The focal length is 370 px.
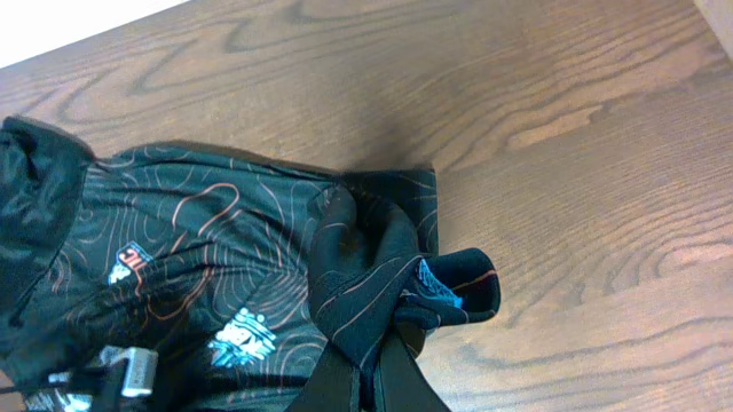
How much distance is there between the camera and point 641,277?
385mm

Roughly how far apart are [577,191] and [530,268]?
0.331 ft

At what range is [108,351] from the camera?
14.77 inches

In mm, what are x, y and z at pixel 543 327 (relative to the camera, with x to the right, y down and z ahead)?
(188, 129, 384)

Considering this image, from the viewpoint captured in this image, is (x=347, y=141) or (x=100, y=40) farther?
(x=100, y=40)

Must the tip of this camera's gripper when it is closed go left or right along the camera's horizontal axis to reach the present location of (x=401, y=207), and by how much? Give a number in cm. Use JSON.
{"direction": "right", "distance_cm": 4.3}

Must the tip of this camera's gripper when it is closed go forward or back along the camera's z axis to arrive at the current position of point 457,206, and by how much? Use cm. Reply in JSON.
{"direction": "forward", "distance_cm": 32.2}

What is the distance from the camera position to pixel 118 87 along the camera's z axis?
0.49 meters

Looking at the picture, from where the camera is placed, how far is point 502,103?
43.5 cm

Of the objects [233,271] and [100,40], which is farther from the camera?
[100,40]

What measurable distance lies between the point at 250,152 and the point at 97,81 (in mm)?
243

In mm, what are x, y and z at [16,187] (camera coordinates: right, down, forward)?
(-444, -22, 472)

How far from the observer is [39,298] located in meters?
0.44

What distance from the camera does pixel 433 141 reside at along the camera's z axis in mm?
434

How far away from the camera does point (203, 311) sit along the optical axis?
16.47 inches

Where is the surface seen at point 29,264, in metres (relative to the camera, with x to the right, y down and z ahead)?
(-0.408, 0.074, 0.449)

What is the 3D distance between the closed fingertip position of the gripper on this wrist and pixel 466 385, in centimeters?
34.1

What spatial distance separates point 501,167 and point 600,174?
10.8 centimetres

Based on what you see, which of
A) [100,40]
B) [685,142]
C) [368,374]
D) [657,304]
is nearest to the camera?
[368,374]

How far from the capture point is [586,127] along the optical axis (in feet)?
1.38

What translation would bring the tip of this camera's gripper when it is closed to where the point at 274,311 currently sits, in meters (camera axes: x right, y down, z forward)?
(-0.098, 0.085, 0.317)

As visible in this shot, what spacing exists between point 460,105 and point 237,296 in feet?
1.11

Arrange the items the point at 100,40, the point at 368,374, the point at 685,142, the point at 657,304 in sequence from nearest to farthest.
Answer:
1. the point at 368,374
2. the point at 657,304
3. the point at 685,142
4. the point at 100,40

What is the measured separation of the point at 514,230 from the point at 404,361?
0.37m

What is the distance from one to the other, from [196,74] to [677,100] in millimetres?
578

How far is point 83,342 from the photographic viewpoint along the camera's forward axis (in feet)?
1.39
